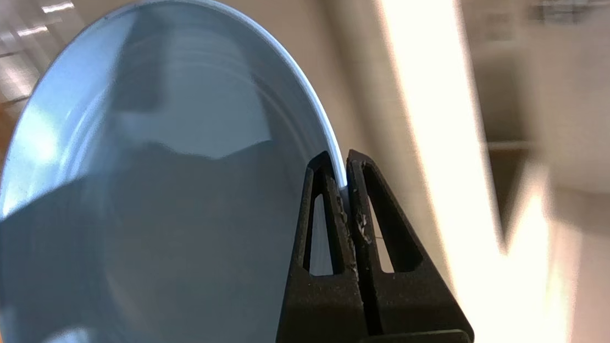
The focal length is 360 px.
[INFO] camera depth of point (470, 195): 33.3 cm
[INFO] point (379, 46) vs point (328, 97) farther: Point (328, 97)
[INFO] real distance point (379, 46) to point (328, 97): 9.2 cm
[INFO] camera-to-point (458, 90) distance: 31.7 cm
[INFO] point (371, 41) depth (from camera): 27.9 cm
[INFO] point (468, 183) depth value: 33.0 cm
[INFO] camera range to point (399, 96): 28.9 cm
